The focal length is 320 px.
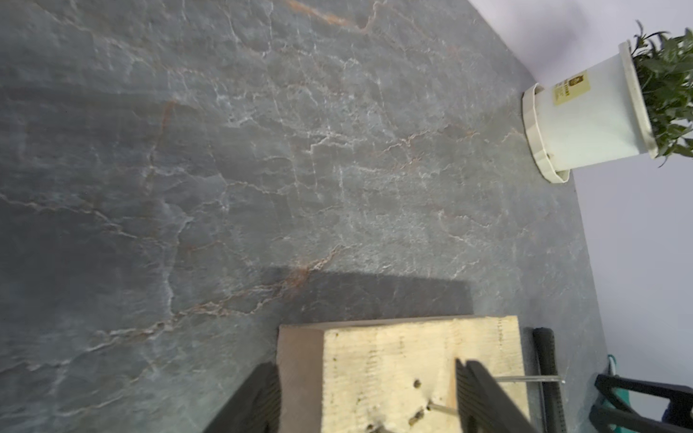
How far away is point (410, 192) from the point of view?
10.23 inches

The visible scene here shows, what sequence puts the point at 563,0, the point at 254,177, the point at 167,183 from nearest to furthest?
the point at 167,183
the point at 254,177
the point at 563,0

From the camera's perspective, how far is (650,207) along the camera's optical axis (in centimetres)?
58.0

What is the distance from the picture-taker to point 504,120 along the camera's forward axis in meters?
0.437

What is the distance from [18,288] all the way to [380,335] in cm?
13.7

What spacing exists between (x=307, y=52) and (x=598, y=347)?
2.185 feet

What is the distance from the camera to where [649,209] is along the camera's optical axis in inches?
22.87

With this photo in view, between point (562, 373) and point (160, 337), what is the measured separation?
18.75 inches

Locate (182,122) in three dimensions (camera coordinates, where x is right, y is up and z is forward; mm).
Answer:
(-77, 42, 153)

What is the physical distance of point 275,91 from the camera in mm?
189

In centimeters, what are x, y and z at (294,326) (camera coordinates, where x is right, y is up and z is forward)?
(-2.5, -4.9, 16.0)

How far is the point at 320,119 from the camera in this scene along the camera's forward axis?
210 millimetres

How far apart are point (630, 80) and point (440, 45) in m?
0.262

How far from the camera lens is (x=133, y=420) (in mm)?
126

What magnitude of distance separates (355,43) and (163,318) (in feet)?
0.707

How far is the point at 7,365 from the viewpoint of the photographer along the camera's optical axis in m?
0.108

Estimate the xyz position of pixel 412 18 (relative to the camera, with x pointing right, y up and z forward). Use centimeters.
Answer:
(6.8, 18.8, 31.2)

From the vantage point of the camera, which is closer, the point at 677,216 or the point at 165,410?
the point at 165,410

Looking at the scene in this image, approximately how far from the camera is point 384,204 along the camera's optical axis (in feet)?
0.779

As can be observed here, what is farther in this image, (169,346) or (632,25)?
(632,25)

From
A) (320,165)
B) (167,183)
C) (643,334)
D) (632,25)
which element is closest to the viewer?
(167,183)

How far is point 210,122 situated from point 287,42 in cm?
7.8

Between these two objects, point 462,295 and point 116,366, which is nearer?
point 116,366
